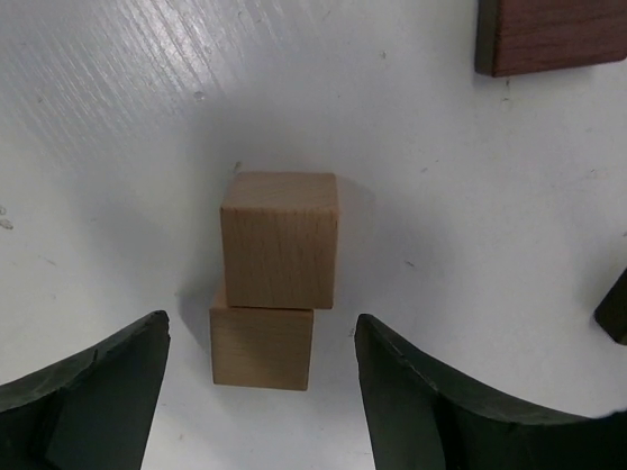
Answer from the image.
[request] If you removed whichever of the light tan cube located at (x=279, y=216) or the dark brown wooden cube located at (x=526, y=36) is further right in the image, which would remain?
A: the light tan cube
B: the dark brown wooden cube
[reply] A
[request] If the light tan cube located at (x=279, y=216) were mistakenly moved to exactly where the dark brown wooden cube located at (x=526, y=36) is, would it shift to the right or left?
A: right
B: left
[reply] A
